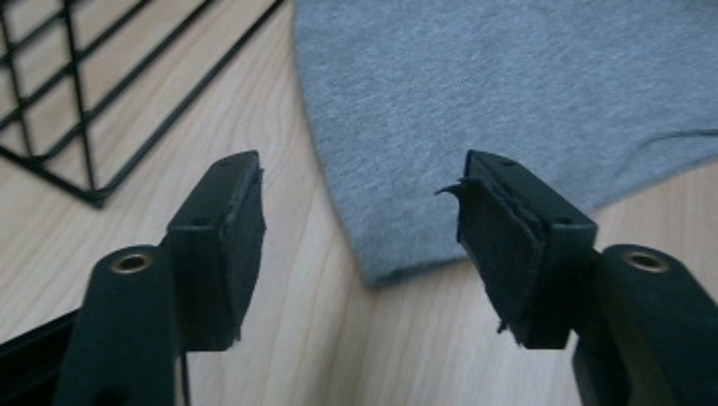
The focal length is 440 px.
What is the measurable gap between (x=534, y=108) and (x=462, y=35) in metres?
0.05

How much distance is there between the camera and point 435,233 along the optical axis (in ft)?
0.52

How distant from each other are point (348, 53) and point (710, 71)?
16.8 centimetres

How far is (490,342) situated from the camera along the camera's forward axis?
5.76 inches

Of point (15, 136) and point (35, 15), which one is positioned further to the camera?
point (35, 15)

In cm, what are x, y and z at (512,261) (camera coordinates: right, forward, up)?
(2.9, 8.6, -1.1)

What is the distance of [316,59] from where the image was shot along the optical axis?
0.652 ft

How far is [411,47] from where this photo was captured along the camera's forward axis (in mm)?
208

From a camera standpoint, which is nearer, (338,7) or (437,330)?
(437,330)

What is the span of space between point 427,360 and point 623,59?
0.17 m

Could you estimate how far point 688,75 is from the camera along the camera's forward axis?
209 millimetres

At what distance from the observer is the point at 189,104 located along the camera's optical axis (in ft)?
0.62

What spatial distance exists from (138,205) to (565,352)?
0.522 ft

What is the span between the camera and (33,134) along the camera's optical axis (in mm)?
177

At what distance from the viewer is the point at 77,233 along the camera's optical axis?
156 millimetres

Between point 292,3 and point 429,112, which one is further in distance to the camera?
point 292,3

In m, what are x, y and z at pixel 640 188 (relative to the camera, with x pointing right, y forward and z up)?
(0.110, 0.179, 0.006)

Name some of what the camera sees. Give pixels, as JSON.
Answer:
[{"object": "wire rack", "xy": [13, 61]}]
